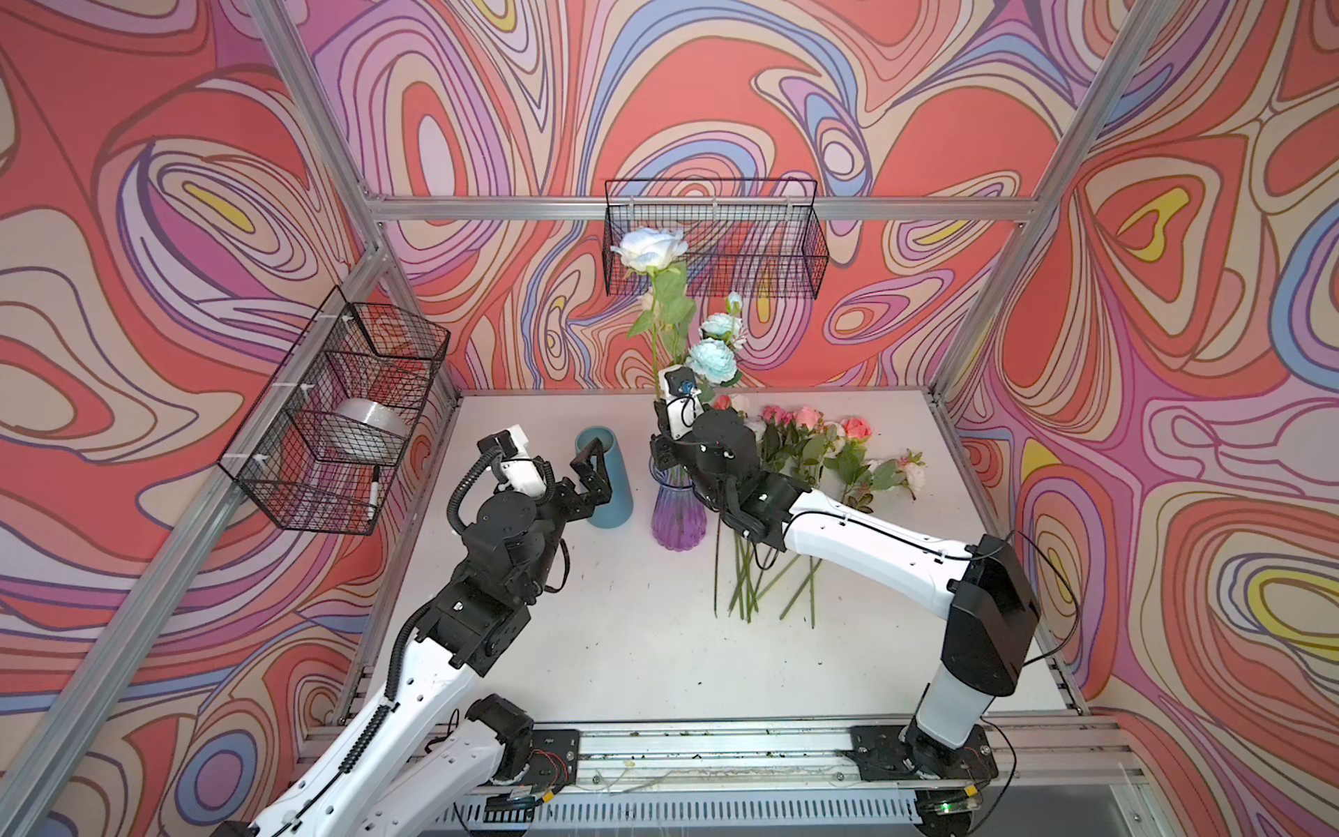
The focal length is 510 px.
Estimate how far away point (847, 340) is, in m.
1.19
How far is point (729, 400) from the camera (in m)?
1.14
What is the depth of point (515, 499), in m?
0.51
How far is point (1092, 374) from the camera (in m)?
0.82
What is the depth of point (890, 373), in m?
1.26
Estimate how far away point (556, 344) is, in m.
1.18
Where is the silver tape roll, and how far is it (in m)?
(388, 418), 0.749 m
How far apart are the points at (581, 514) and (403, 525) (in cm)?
62.5
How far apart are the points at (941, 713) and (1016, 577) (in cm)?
23.6
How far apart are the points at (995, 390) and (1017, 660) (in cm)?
77.5
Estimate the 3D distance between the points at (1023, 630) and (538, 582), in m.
0.48
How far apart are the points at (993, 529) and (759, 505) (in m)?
0.74
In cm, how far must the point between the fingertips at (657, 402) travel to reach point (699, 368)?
8.1
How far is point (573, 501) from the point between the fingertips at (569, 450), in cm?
10.7
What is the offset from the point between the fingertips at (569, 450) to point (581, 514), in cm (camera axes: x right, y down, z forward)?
2.9, 7.7, -7.1
